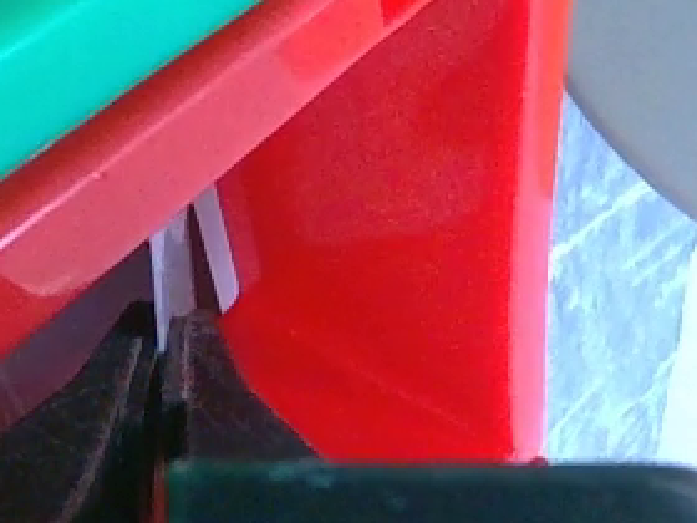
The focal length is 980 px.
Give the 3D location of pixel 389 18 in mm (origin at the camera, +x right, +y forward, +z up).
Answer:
(4, 94, 23)

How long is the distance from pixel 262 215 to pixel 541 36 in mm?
77

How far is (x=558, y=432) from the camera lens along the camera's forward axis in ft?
1.583

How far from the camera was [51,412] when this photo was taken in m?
0.097

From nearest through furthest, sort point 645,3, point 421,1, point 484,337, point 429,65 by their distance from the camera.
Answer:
point 421,1, point 429,65, point 484,337, point 645,3

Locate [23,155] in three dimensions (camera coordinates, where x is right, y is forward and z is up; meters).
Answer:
(-0.023, 0.067, 0.008)

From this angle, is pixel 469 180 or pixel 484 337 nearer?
pixel 469 180

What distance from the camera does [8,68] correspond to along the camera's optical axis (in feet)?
0.206

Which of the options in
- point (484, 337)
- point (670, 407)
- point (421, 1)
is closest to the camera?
point (421, 1)

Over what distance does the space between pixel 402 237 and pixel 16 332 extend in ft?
0.320

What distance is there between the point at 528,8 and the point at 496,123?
19 mm

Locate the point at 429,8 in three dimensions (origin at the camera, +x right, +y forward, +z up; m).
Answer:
(0.010, 0.127, 0.033)

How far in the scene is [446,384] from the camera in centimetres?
17.7

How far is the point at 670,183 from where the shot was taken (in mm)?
212

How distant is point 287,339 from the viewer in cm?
20.0

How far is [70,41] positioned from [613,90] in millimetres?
162

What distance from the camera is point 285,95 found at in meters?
0.085

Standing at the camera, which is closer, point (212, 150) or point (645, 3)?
point (212, 150)

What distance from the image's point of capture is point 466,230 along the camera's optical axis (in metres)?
0.150

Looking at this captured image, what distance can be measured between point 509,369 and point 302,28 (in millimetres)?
94

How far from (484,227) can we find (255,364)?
0.225 ft

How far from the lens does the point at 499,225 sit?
0.145 metres

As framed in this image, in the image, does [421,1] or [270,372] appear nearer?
[421,1]
